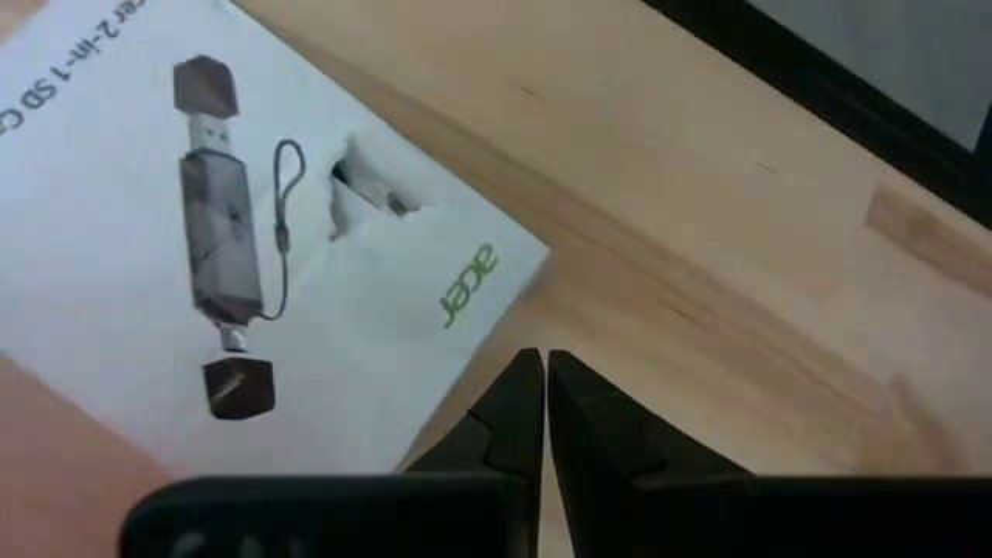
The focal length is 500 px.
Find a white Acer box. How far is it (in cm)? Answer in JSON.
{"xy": [264, 276], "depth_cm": 11.8}
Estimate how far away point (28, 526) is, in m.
0.111
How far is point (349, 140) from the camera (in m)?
0.129
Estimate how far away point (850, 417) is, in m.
0.154
